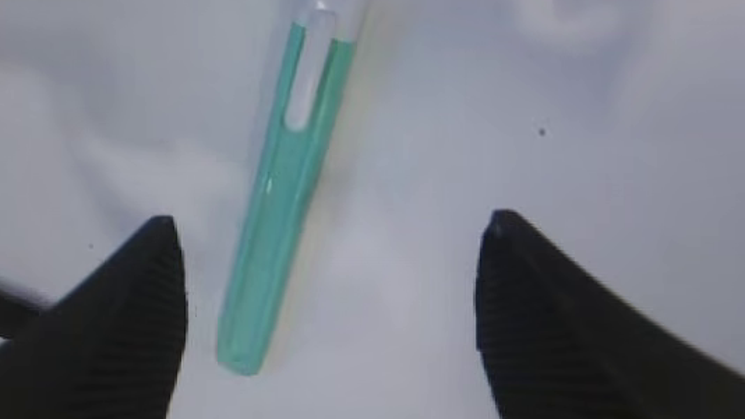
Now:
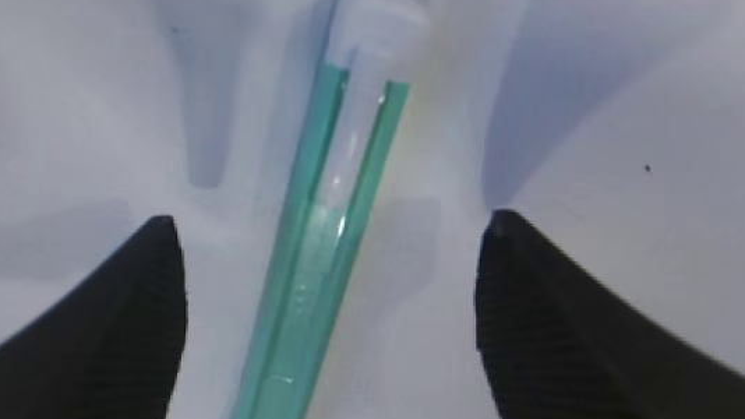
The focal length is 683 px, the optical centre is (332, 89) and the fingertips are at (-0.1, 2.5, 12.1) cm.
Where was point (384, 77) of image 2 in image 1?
[334, 32]
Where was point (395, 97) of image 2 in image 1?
[343, 53]
